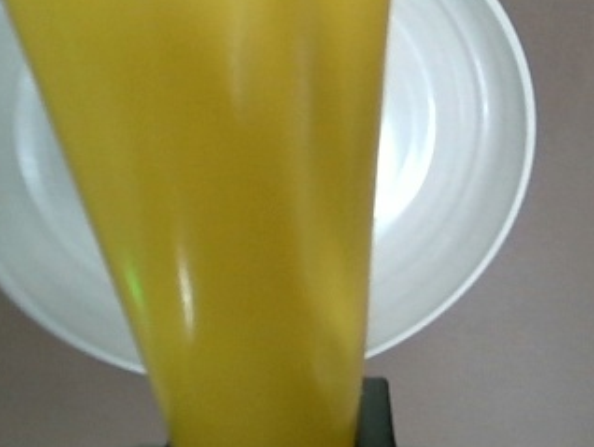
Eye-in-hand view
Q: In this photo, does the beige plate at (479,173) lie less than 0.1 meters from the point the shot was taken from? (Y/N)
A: N
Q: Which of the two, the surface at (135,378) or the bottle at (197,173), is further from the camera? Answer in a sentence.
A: Out of the surface at (135,378) and the bottle at (197,173), the one further from the camera is the surface at (135,378).
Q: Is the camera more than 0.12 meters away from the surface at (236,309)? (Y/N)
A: N
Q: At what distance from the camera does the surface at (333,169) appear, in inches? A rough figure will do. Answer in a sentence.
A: The distance between the lens and the surface at (333,169) is 4 inches.
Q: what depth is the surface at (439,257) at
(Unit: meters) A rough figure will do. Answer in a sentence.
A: The z-distance from the camera to the surface at (439,257) is 0.29 meters.
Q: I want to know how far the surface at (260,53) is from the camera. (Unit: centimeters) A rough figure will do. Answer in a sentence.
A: The surface at (260,53) appears at a camera distance of 7 centimeters.
